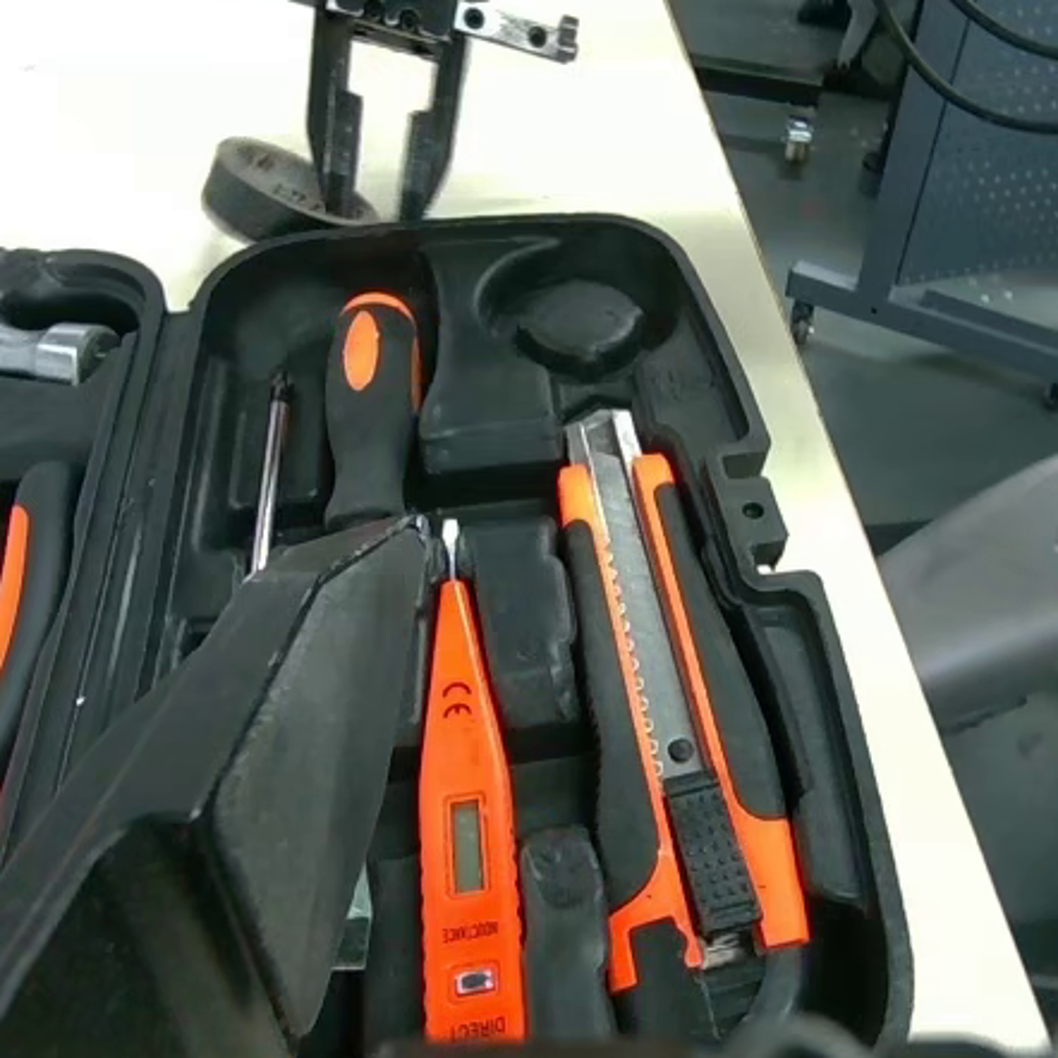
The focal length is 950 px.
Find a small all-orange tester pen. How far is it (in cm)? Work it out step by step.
Location: (470, 891)
Edge pixels: (419, 784), (508, 781)
Apparent span = √((508 − 419)² + (784 − 781)²) = 89 px
True span ≈ 1.7 cm
Distance from the camera = focal length × true span ÷ apparent span = 950 × 1.7 ÷ 89 = 18.1 cm
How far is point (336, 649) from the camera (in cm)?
7.7
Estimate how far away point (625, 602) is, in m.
0.214
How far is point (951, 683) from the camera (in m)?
0.451
